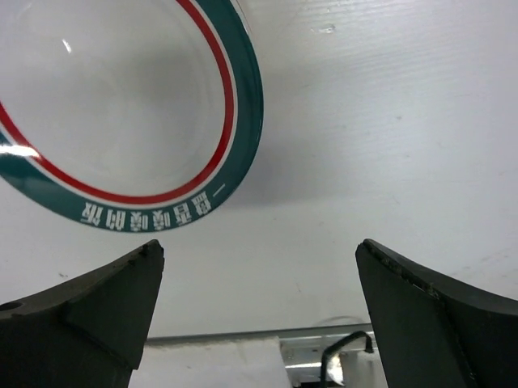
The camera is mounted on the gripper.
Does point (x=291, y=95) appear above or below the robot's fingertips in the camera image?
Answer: In the camera image, point (x=291, y=95) is above the robot's fingertips.
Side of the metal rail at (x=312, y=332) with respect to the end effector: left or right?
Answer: Right, no doubt.
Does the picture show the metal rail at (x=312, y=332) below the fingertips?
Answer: Yes.
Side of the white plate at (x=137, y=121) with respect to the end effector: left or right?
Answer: Left, no doubt.
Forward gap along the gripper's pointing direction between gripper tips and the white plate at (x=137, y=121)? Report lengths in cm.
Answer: 10.9 centimetres forward.
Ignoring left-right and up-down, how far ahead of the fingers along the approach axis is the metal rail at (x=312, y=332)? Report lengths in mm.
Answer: 41 millimetres in the pointing direction.
